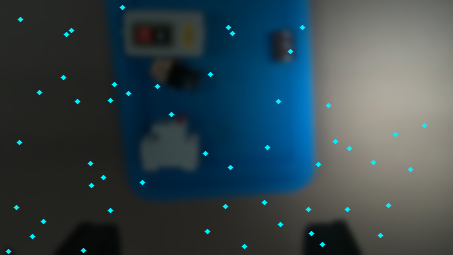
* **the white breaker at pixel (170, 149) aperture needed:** 0.080 m
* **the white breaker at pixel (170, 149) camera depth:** 0.580 m
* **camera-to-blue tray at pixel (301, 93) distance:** 0.577 m
